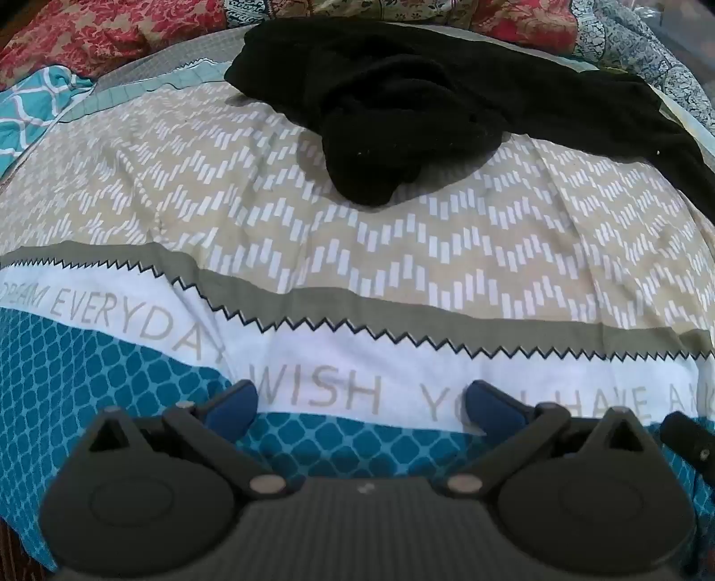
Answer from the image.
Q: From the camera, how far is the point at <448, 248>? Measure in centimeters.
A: 17.6 cm
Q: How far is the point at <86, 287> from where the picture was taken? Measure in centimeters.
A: 14.3 cm
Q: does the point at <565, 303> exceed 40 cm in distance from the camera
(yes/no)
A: No
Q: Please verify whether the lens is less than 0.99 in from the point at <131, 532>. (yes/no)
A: No
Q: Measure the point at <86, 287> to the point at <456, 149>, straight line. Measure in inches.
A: 9.1 in
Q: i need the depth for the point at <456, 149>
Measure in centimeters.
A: 17.3 cm
